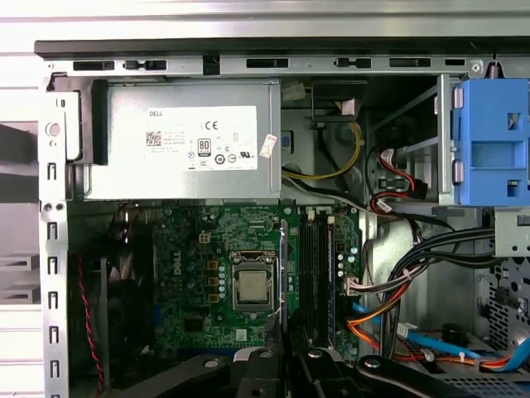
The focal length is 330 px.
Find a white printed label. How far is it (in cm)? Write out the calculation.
Pixel: (201, 138)
Opposite edges: (141, 140), (255, 137)
Size in pixels = √((255 - 141)² + (140 - 137)²) = 114 px
True size ≈ 7.7 cm
Distance = focal length · true size / size in pixels = 330 · 7.7 / 114 = 22.3 cm
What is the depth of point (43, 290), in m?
0.207
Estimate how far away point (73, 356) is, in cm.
21.3
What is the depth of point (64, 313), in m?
0.207
